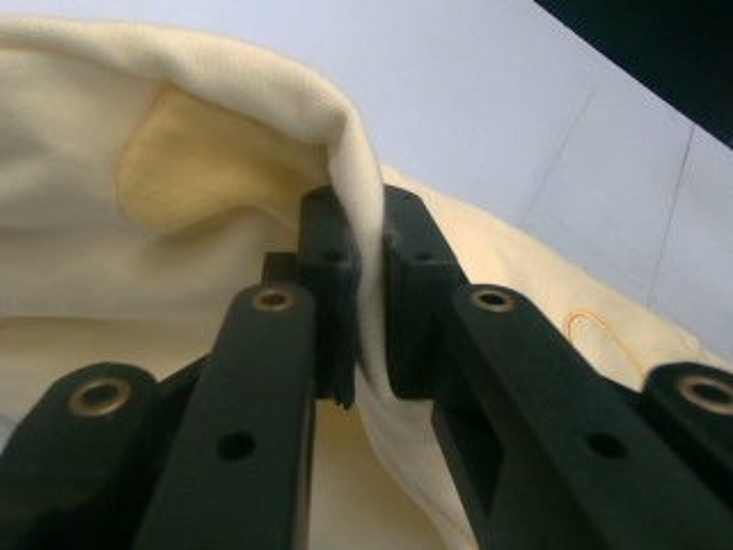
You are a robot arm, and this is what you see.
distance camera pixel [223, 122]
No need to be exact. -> 11 centimetres.
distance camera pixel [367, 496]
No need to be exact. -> 18 centimetres.
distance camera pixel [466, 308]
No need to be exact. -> 8 centimetres.
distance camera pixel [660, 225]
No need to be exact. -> 37 centimetres.
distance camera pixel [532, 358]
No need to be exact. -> 7 centimetres.
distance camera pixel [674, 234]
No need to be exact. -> 37 centimetres.
